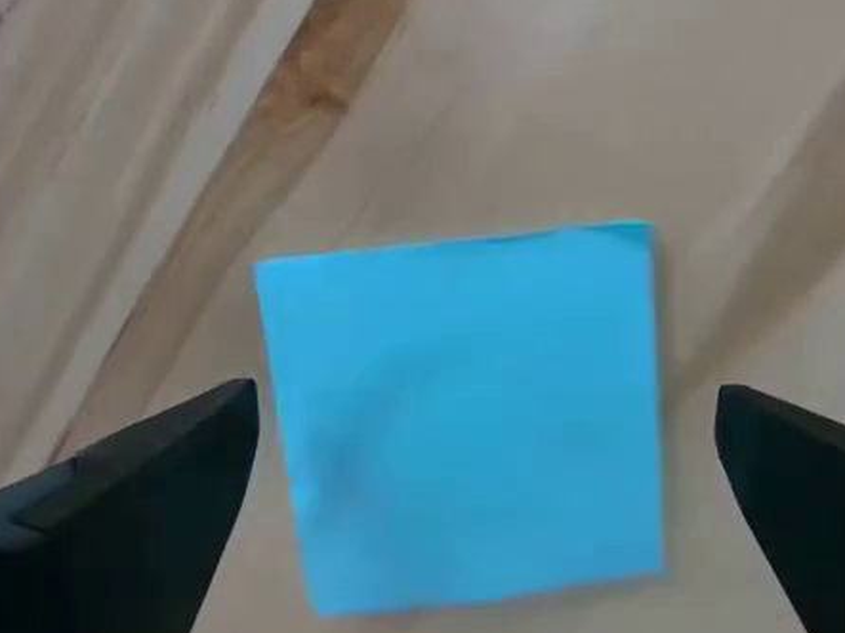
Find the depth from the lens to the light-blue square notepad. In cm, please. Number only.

12.9

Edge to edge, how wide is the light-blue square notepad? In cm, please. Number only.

8.0

